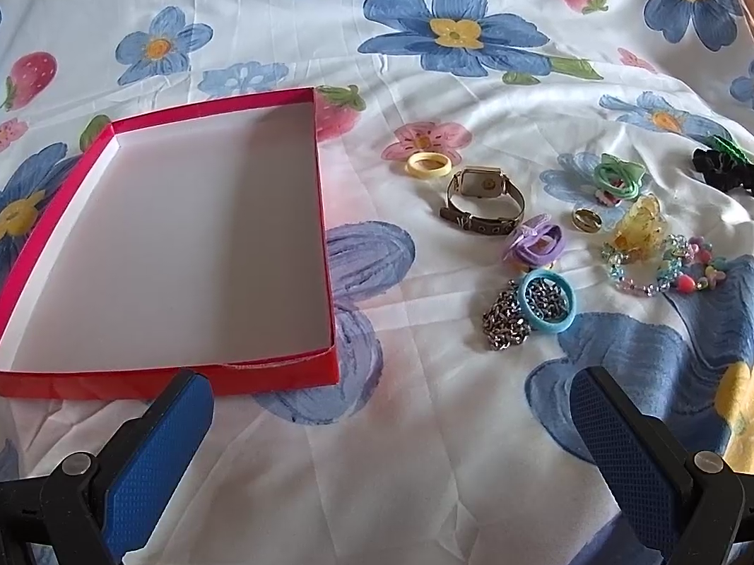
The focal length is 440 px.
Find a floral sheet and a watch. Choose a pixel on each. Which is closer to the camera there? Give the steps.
Floral sheet: pixel (417, 516), depth ≈ 14.4 cm
Watch: pixel (473, 181), depth ≈ 32.6 cm
Depths: 14.4 < 32.6
Closer: floral sheet
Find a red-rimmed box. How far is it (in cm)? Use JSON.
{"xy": [178, 248], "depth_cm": 26.2}
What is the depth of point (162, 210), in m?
0.291
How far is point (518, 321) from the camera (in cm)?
22.1
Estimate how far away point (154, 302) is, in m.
0.228
